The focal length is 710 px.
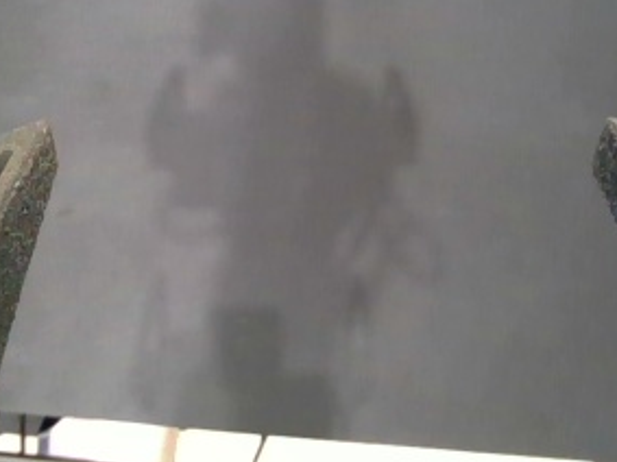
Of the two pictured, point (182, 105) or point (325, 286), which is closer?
point (182, 105)

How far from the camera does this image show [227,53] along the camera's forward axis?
338mm

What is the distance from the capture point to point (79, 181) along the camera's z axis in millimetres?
354

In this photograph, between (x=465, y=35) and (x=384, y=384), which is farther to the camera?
(x=384, y=384)

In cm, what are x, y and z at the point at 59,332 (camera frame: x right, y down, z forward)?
(-13.6, 5.5, 38.2)

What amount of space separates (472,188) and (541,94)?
5.8cm

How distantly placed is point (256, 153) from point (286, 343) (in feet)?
0.358

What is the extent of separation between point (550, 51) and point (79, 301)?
0.901 ft

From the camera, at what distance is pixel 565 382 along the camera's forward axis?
42.0 cm

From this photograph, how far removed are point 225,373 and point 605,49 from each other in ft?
0.857

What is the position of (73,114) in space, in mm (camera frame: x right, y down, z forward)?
(-117, -58, 341)

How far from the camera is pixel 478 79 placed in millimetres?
355

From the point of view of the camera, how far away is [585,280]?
0.398 meters

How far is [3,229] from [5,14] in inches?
10.41

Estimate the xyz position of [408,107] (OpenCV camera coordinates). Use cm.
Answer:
(5.0, -6.2, 35.6)

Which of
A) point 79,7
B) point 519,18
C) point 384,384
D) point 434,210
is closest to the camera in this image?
point 79,7

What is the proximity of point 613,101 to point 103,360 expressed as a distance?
0.302 m

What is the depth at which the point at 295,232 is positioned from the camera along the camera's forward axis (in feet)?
1.227

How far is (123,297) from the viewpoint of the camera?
1.240 ft

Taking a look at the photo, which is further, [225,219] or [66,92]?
[225,219]

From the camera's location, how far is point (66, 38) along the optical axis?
12.93 inches

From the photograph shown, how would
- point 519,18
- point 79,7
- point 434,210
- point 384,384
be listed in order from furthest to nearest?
point 384,384, point 434,210, point 519,18, point 79,7

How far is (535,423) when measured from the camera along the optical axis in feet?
1.406
